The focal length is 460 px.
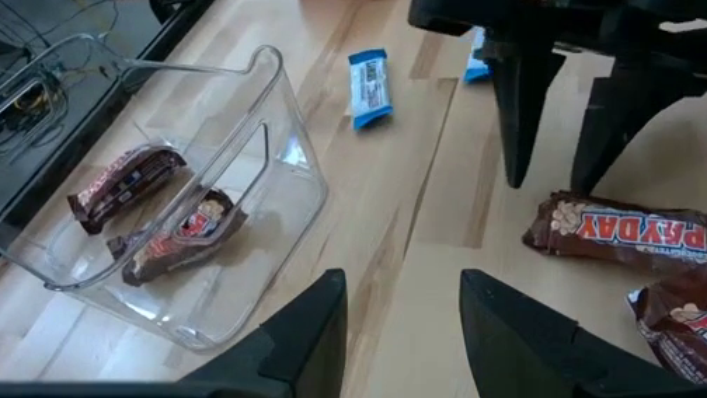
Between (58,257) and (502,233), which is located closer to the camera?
(502,233)

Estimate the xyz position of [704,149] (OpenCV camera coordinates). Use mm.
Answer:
(205, -29, 258)

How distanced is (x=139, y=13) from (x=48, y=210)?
327.5 centimetres

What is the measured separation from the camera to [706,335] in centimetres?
18.0

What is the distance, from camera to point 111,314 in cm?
32.1

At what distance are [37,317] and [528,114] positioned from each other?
36.9cm

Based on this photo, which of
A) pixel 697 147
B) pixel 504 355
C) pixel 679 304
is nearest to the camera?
pixel 504 355

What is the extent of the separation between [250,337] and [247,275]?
0.790 ft

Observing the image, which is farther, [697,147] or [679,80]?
[697,147]

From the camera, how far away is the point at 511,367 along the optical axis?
7.6cm

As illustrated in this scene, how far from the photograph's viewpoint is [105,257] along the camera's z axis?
359 mm

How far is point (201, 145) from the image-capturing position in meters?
0.413

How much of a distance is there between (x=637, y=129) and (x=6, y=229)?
1.610ft

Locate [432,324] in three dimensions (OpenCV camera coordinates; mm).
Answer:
(43, 68, 244)

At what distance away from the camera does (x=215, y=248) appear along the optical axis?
0.321 meters

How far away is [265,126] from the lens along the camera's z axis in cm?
24.5

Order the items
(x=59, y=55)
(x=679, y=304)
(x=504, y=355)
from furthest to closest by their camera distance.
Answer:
(x=59, y=55)
(x=679, y=304)
(x=504, y=355)

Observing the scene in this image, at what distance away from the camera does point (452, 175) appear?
0.995ft

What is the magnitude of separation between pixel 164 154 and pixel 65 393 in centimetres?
37.5

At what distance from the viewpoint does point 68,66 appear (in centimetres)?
39.0

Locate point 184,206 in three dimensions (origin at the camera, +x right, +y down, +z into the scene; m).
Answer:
(-0.077, 0.004, 0.210)

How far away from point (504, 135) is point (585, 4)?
0.073m
